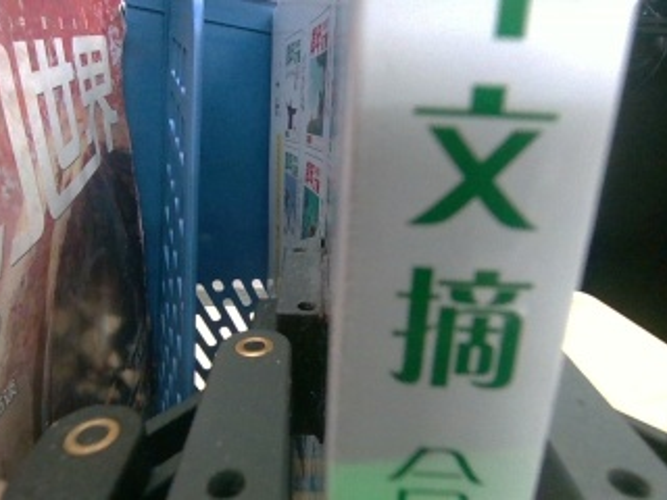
closer to camera (pixel (240, 63) vs pixel (643, 242)): pixel (240, 63)
pixel (253, 186)-pixel (48, 423) closer to camera: pixel (48, 423)
dist pixel (88, 132) to pixel (413, 198): 0.135 metres
pixel (413, 198) distance from lens: 0.041 metres
closest to lens, pixel (88, 132) or pixel (609, 348): pixel (88, 132)
distance from pixel (643, 242) to pixel (609, 348): 1.065 metres
distance from pixel (253, 186) to pixel (240, 63): 0.057 metres
